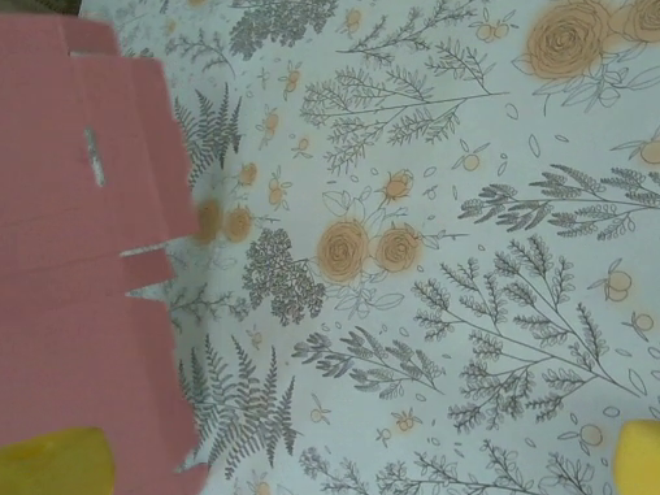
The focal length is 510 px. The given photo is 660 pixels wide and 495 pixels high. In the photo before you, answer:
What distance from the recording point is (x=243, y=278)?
14.94 inches

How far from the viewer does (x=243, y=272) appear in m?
0.381

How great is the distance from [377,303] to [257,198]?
0.137 metres

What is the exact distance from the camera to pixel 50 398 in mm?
310

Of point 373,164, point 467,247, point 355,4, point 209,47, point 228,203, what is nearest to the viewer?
point 467,247

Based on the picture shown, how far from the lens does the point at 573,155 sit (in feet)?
0.796

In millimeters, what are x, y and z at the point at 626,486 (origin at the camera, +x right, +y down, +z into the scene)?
(53, 43, 87)

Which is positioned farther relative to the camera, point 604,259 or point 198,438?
point 198,438

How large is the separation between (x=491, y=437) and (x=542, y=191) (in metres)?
0.125

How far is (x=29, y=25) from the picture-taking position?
30.4cm

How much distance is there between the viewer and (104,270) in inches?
12.65

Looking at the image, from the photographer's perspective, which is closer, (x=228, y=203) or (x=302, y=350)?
(x=302, y=350)

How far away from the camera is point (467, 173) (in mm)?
278

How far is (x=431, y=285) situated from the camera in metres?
0.280

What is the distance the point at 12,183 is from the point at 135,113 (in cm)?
8.8

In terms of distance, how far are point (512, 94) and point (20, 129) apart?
279mm

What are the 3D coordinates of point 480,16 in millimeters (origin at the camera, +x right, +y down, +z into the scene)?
(87, -134, 290)

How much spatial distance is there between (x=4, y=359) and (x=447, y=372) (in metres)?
0.251

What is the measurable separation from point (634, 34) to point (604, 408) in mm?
176

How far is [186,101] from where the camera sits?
0.472 metres

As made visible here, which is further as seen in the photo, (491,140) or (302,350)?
(302,350)

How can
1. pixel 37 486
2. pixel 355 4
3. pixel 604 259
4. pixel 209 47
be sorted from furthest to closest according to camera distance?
pixel 209 47 → pixel 355 4 → pixel 604 259 → pixel 37 486

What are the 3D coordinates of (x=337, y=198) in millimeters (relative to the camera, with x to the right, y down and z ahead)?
(5, -32, 335)
